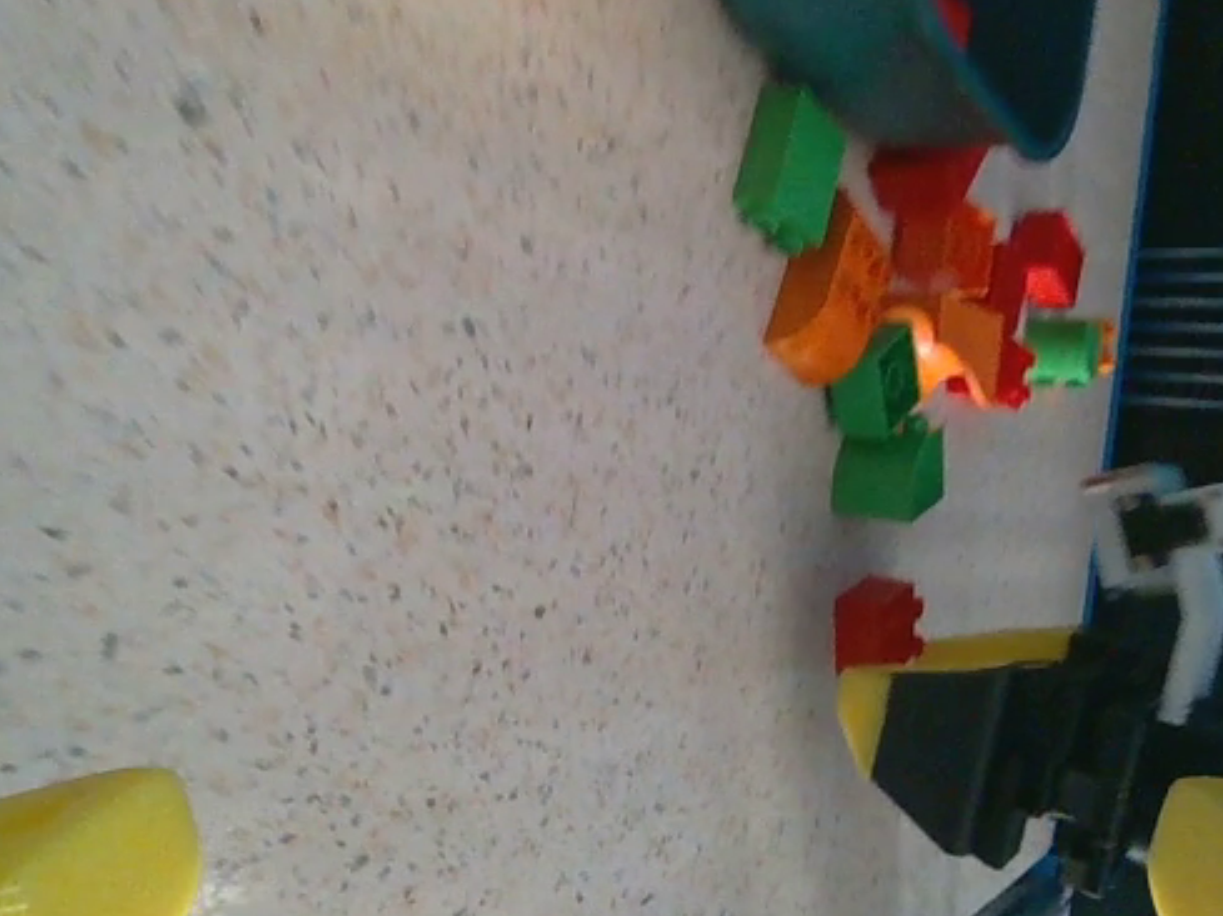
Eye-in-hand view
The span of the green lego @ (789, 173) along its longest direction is five centimetres.
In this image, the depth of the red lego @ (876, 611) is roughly thirty-seven centimetres.
